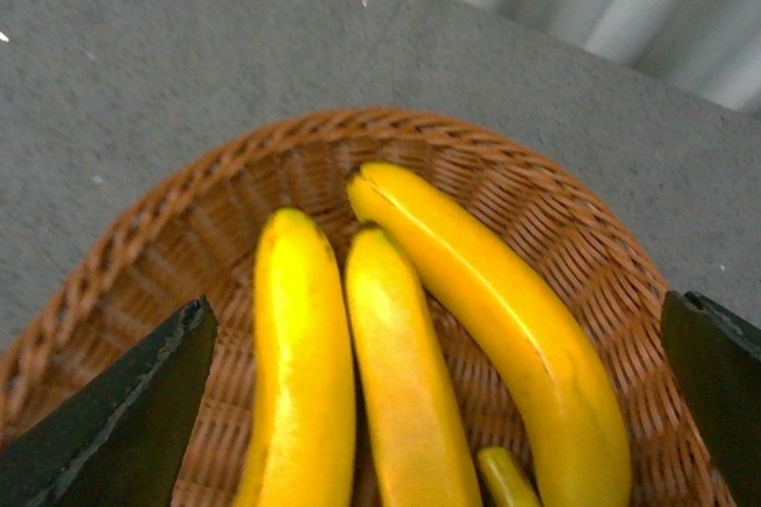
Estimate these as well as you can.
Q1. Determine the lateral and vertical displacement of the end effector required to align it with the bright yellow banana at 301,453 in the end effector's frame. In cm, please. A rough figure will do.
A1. Go 4 cm to the left and 11 cm down.

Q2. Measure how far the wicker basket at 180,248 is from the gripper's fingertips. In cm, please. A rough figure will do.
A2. roughly 16 cm

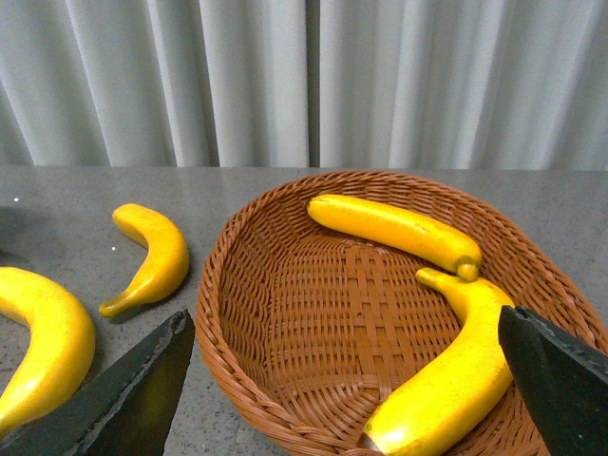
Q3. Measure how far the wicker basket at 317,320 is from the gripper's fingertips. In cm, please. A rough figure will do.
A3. roughly 22 cm

